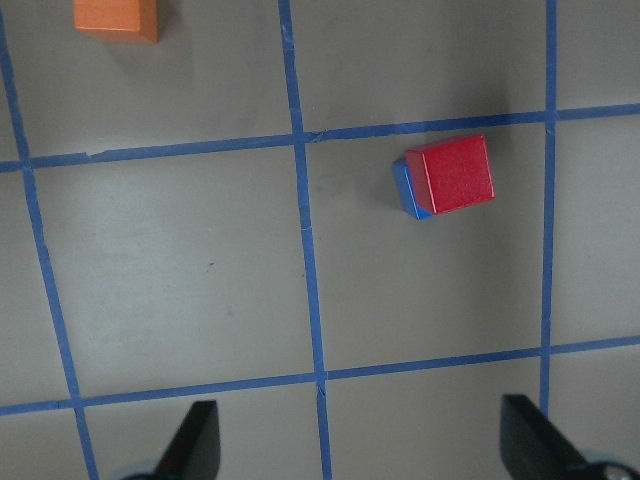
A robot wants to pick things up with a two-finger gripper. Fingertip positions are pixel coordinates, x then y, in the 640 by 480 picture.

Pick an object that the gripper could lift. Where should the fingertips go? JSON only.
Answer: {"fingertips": [[431, 221], [452, 123]]}

